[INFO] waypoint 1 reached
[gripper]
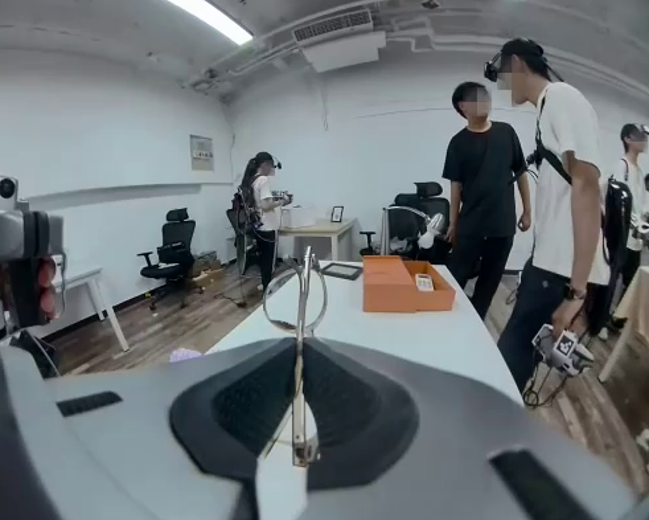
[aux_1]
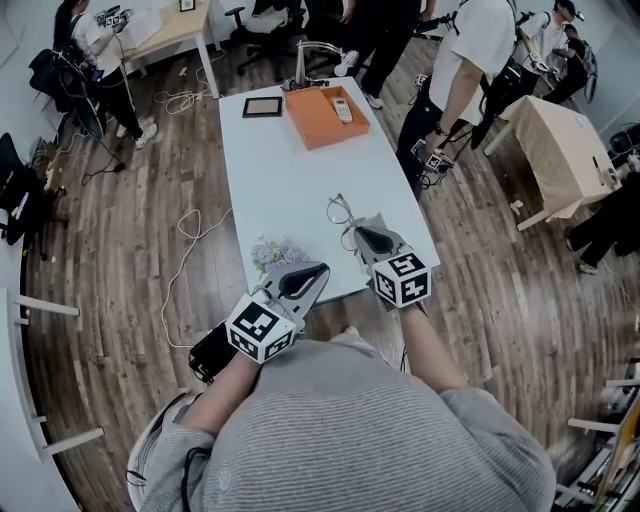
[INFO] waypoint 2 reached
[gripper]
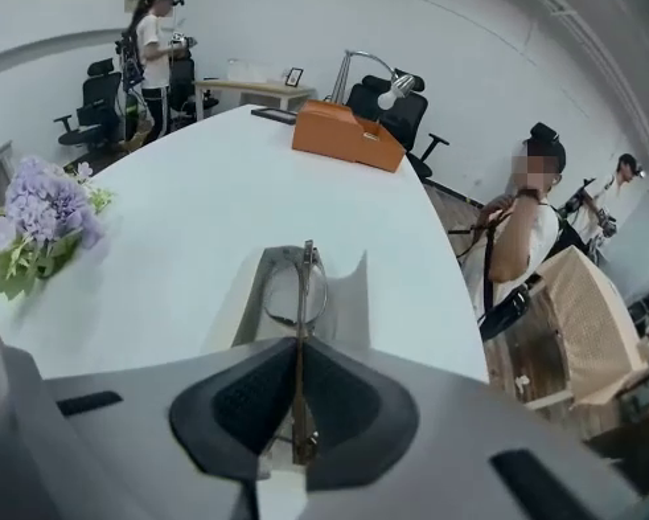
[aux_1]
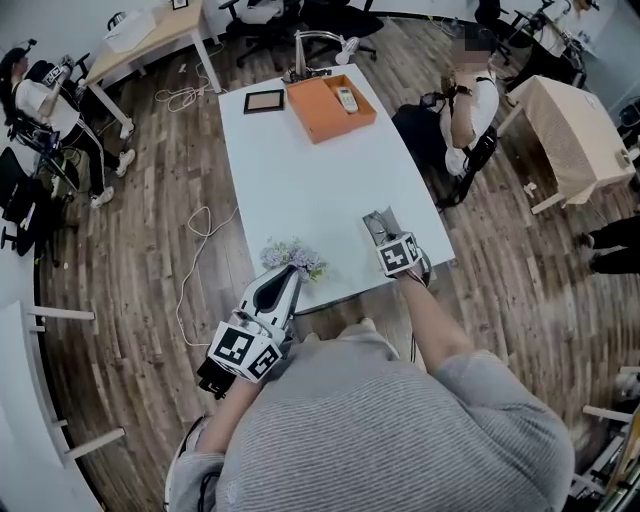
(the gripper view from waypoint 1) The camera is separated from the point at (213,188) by 2.9 meters.
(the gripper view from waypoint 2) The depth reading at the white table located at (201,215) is 0.2 meters.
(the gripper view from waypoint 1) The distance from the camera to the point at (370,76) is 2.1 meters.
